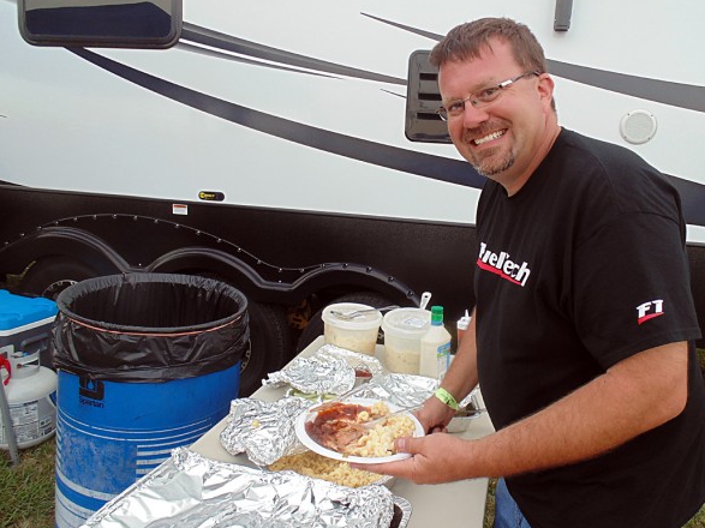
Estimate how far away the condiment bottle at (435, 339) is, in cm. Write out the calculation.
Endpoints: (437, 305), (433, 378)
Real span ≈ 27.3 cm
Apparent span = √((437 - 433)² + (378 - 305)²) = 73 px
Focal length ≈ 580 px
Depth = focal length × real span / apparent span = 580 × 27.3 / 73 = 216.9 cm
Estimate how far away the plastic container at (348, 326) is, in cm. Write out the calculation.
Endpoints: (321, 317), (382, 317)
Real span ≈ 25.0 cm
Apparent span = 382 - 321 = 61 px
Depth = focal length × real span / apparent span = 580 × 25.0 / 61 = 237.7 cm
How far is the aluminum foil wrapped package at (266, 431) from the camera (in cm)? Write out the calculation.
Endpoints: (220, 442), (300, 443)
Real span ≈ 22.5 cm
Apparent span = √((300 - 220)² + (443 - 442)²) = 80 px
Depth = focal length × real span / apparent span = 580 × 22.5 / 80 = 163.1 cm
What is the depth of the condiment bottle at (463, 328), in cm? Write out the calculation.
Endpoints: (468, 310), (458, 348)
Real span ≈ 16.2 cm
Apparent span = √((468 - 458)² + (348 - 310)²) = 39 px
Depth = focal length × real span / apparent span = 580 × 16.2 / 39 = 240.9 cm
